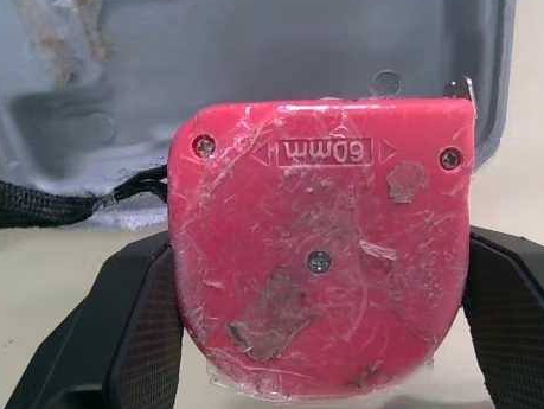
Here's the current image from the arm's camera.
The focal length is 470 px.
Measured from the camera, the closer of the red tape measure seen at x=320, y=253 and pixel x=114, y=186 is the red tape measure seen at x=320, y=253.
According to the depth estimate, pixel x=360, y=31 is 12 cm from the camera.
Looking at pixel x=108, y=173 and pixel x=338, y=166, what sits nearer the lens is pixel x=338, y=166.
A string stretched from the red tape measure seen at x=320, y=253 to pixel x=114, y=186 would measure 6 cm.
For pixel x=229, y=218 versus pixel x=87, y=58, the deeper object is pixel x=87, y=58.
